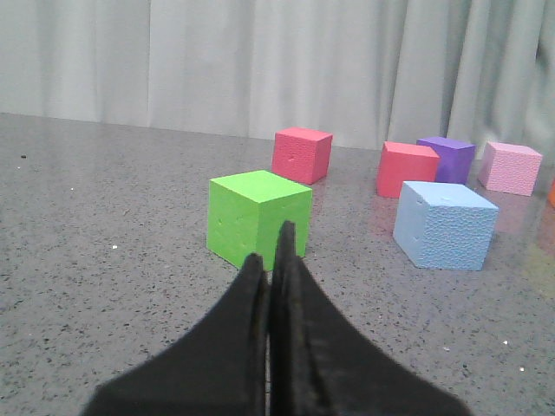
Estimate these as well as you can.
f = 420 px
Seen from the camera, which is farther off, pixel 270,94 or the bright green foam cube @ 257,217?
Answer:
Between pixel 270,94 and the bright green foam cube @ 257,217, the more distant from the lens is pixel 270,94.
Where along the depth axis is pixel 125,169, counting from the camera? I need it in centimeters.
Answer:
From the viewpoint of this photo, pixel 125,169 is 54.2 cm away.
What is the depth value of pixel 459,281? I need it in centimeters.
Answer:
Pixel 459,281 has a depth from the camera of 35.3 cm.
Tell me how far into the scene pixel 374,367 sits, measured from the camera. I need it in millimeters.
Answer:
Pixel 374,367 is at a depth of 65 mm.
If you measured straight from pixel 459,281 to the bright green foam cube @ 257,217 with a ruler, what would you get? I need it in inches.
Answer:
The direct distance between pixel 459,281 and the bright green foam cube @ 257,217 works out to 7.0 in.
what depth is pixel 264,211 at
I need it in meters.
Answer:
Pixel 264,211 is at a depth of 0.310 m.
